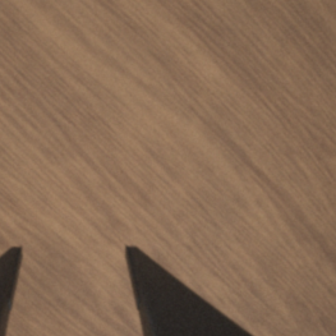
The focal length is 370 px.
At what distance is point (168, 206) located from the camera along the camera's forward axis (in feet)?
0.692

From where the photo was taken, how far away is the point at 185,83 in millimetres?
202

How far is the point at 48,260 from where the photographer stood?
0.203m

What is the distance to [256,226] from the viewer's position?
0.224 metres

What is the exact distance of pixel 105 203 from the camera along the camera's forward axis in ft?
0.669

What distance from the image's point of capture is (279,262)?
0.232 m
